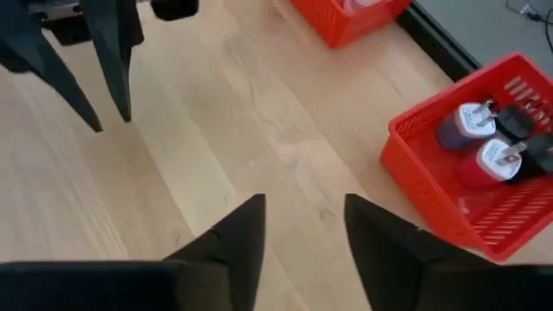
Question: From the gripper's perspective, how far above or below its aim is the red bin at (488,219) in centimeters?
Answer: Go 6.9 cm down.

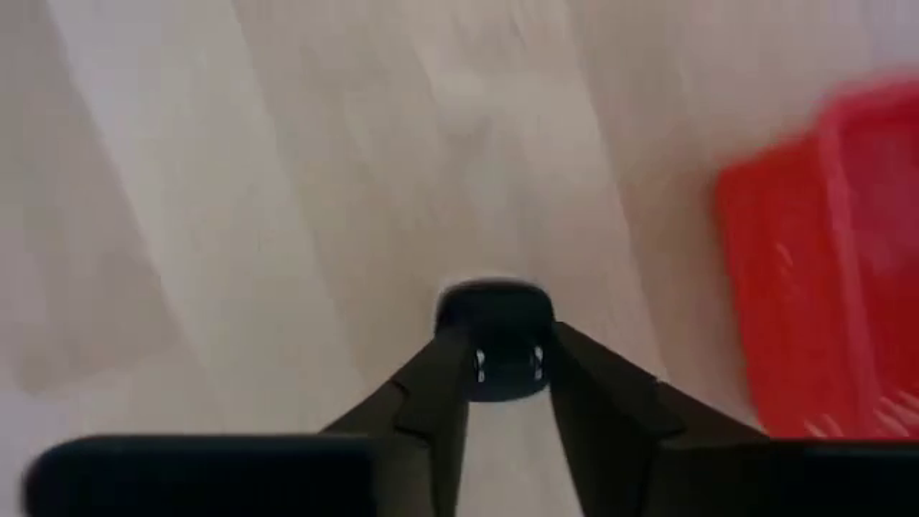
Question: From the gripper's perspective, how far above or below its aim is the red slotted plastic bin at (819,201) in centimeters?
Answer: Go 3.4 cm up.

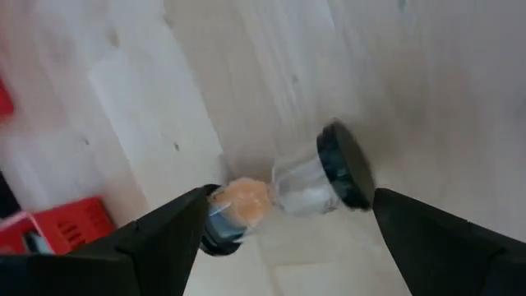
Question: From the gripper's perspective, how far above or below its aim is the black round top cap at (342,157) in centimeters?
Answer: Go 1.5 cm up.

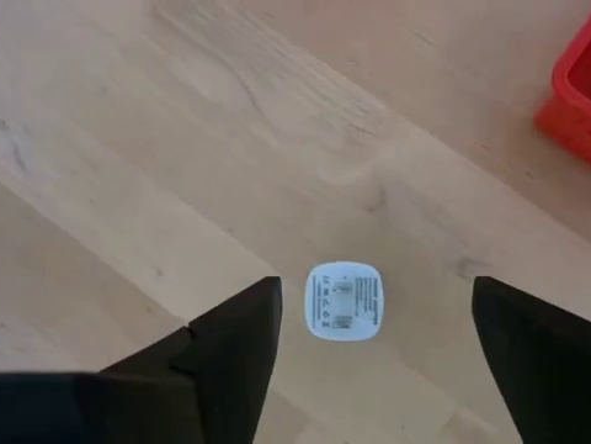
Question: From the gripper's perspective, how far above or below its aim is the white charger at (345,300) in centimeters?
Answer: Go 2.0 cm down.

